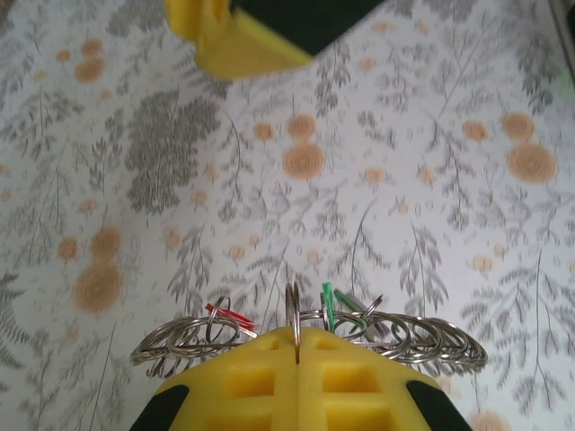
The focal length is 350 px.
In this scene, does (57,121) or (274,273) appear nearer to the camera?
(274,273)

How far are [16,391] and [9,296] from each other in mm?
86

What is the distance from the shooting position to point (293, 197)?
1.059 feet

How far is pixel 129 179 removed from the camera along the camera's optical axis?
35.6cm

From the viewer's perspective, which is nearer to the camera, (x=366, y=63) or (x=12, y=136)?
(x=366, y=63)

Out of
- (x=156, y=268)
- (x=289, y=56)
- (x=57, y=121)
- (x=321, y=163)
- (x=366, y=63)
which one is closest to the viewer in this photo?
(x=289, y=56)

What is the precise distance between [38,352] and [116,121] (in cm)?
24.3

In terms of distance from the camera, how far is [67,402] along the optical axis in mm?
276

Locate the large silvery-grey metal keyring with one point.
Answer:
(422,339)

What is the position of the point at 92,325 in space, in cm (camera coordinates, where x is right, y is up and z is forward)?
(-17.0, -9.4, 29.9)

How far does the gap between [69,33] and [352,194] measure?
0.447 m

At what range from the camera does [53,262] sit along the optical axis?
329 mm

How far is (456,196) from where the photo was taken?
0.992ft

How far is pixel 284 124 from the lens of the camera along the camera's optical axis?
1.174 feet

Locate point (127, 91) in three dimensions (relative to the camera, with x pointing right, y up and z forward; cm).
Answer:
(-19.2, 14.7, 40.9)

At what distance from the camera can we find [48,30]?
476mm

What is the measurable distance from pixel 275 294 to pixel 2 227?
0.294 metres

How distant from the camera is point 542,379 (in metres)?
0.240
